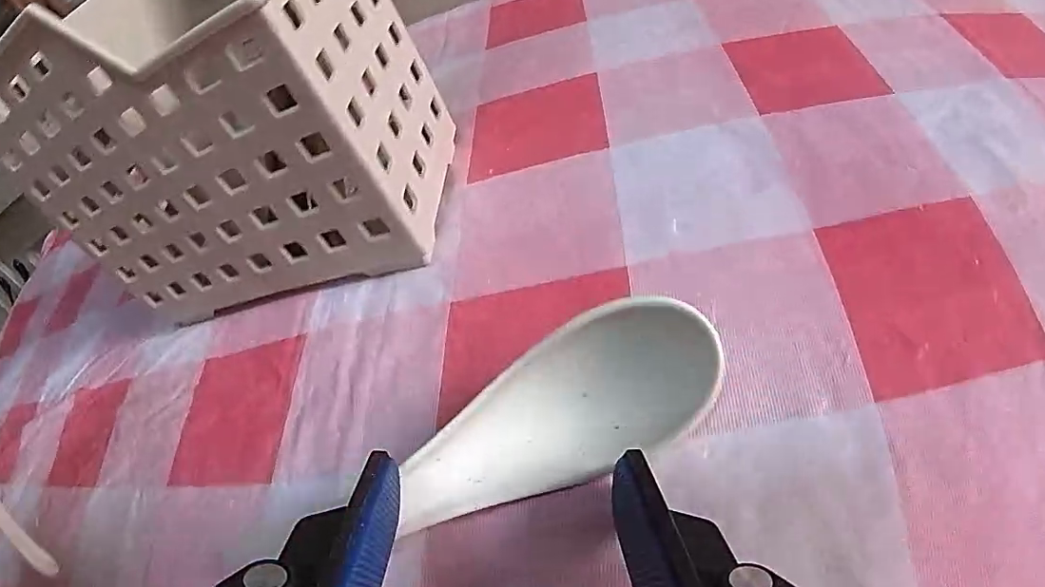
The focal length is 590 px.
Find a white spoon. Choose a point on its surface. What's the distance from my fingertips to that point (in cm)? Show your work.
Where the fingertips would meet: pixel (505, 487), depth ~ 12.9 cm
White spoon: pixel (631, 372), depth ~ 12.7 cm
Ahead = object depth - fingertip depth = 12.7 - 12.9 = -0.2 cm
Right of the fingertips ~ 2.8 cm
Down from the fingertips ~ -2.6 cm
Total distance = sqrt(ahead**2 + right**2 + down**2) = sqrt((-0.2)**2 + 2.8**2 + (-2.6)**2) = 3.8 cm
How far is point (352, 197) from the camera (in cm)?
17.4
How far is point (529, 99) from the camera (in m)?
0.242
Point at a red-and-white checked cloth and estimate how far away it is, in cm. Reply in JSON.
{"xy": [964, 240], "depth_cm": 12.7}
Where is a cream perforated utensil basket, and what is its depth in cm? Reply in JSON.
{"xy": [230, 137], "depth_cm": 15.4}
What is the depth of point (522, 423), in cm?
13.2
